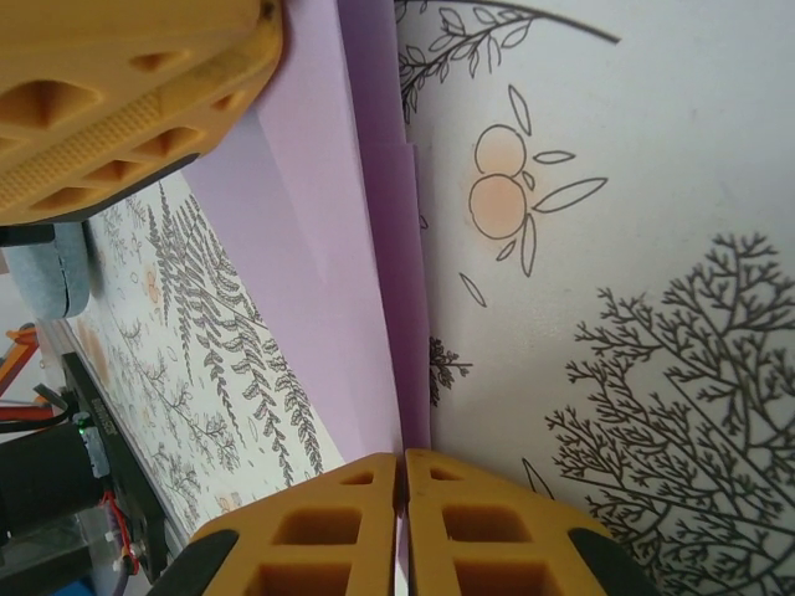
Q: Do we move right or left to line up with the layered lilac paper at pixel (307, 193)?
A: left
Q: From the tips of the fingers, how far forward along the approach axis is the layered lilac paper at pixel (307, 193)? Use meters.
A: 0.026 meters
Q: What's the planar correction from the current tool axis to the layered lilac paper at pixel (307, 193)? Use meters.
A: 0.018 meters to the left, then 0.048 meters up
